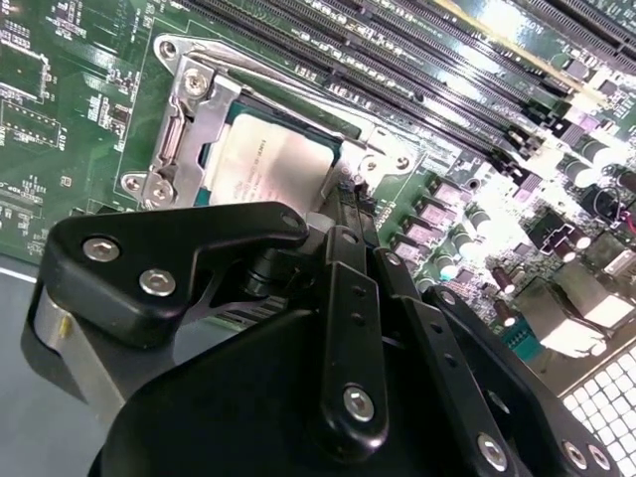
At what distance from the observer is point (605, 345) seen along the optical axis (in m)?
0.170

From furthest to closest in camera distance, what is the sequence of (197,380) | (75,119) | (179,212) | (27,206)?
(27,206), (75,119), (179,212), (197,380)

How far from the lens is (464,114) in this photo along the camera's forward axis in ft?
0.472

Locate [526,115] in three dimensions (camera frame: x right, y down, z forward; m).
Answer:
(0.075, -0.043, 0.140)

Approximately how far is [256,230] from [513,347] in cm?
16.7

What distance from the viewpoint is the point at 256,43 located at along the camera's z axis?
0.428 ft

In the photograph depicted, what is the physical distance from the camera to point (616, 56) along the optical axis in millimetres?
132

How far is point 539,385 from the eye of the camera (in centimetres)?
9.4

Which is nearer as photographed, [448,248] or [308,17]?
[308,17]

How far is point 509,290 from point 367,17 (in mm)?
129

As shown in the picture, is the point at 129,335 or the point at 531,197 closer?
the point at 129,335

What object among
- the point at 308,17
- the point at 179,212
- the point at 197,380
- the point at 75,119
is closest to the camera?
the point at 197,380

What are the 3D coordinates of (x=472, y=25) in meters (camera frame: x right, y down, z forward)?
(0.051, -0.069, 0.128)

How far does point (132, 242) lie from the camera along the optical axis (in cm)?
7.7

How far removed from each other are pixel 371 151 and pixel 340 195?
2.0 cm

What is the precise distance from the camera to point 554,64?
134mm

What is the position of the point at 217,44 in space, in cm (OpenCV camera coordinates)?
(-3.3, -6.4, 13.1)

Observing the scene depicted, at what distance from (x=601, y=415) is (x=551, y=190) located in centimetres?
9.7

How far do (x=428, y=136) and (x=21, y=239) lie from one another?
18.2 centimetres

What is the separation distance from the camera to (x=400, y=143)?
0.494 feet

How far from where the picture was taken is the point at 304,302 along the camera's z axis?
9.7cm

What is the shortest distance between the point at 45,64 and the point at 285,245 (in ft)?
0.361

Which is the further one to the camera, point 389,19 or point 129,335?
point 389,19
